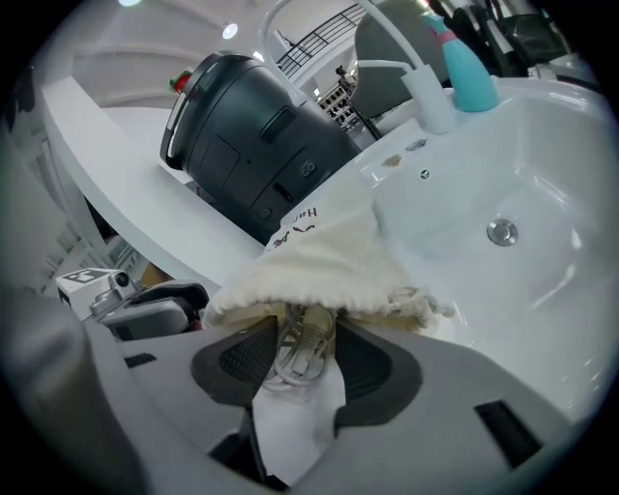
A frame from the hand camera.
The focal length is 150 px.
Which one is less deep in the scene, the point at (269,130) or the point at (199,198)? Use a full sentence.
Of the point at (269,130) and the point at (199,198), the shallower in depth is the point at (269,130).
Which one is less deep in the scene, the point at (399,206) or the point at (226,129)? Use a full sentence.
Of the point at (399,206) and the point at (226,129), the shallower in depth is the point at (399,206).
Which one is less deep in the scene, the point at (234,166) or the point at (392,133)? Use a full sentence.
Of the point at (234,166) and the point at (392,133), the shallower in depth is the point at (392,133).
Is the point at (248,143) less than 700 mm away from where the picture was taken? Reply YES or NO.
YES
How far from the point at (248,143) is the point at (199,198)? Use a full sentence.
The distance separating the point at (199,198) and the point at (248,143) is roughly 273 mm.
